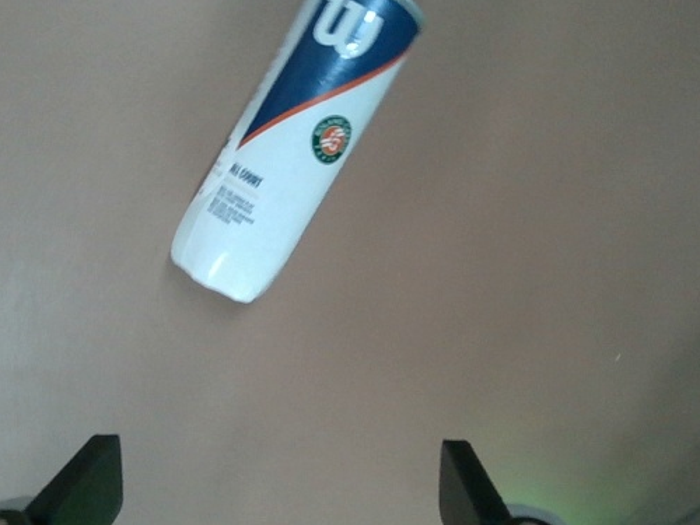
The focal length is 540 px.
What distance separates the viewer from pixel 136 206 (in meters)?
0.37

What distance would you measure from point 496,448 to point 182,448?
0.981 ft

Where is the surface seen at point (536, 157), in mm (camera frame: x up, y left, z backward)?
(88, -157, -466)

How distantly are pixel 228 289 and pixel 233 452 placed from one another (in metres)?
0.18

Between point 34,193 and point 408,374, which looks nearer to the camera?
point 34,193

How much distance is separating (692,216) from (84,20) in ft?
1.81

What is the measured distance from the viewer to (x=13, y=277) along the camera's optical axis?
354 mm

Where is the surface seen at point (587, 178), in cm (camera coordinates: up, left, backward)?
(7.4, -20.8, -48.9)

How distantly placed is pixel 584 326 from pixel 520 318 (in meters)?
0.08

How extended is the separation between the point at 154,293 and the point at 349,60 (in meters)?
0.21

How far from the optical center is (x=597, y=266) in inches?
20.42

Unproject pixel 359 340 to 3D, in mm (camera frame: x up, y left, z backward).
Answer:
(-65, -7, -455)

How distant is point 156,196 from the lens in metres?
0.37

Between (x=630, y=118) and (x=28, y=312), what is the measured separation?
20.13 inches

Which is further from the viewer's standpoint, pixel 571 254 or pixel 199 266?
pixel 571 254

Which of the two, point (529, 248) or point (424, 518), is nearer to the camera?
point (529, 248)

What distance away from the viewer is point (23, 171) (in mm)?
339

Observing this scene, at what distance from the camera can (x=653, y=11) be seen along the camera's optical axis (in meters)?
0.47

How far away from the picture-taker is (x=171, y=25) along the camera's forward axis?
348 millimetres

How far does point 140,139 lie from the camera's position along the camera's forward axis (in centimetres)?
35.9

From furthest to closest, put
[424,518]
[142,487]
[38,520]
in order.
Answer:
[424,518] > [142,487] > [38,520]

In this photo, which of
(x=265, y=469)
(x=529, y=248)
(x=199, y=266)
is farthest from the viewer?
(x=529, y=248)

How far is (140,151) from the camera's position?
36.1cm
